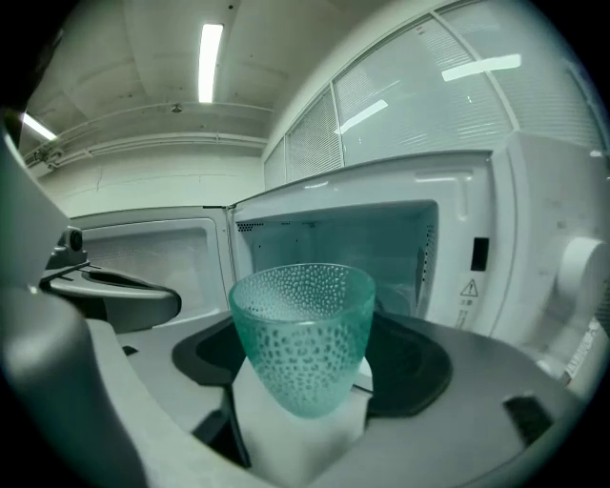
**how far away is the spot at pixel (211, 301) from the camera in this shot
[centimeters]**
Close to 23.1cm.

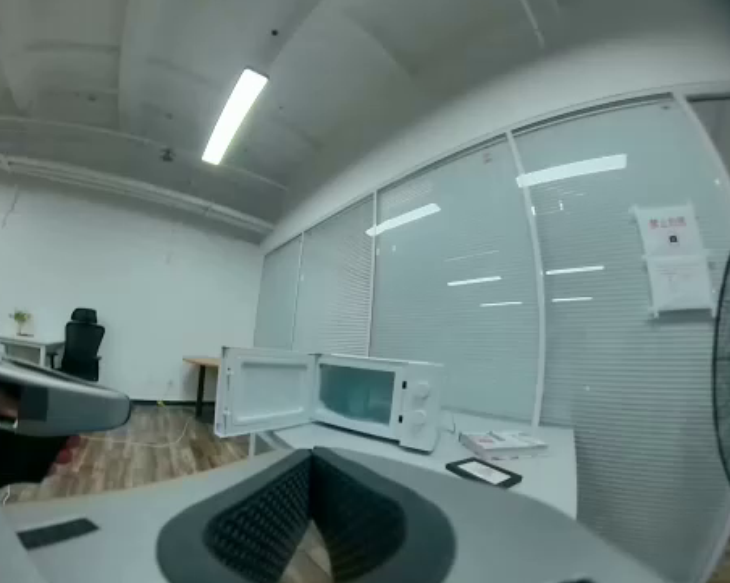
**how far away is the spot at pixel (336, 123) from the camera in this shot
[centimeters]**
Close to 275.2cm.

